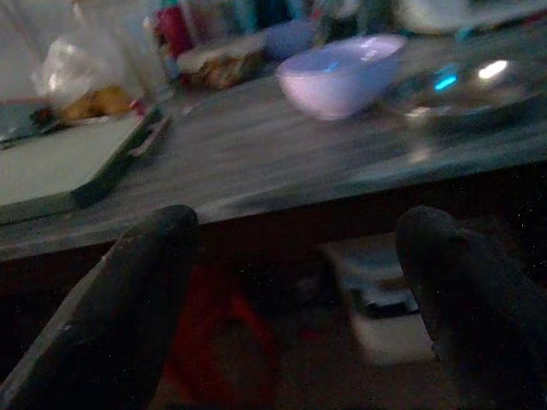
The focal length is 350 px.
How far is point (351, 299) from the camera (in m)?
0.80
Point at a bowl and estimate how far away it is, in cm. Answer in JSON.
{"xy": [321, 84], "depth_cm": 34.6}
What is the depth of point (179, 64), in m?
0.64
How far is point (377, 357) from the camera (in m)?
0.87
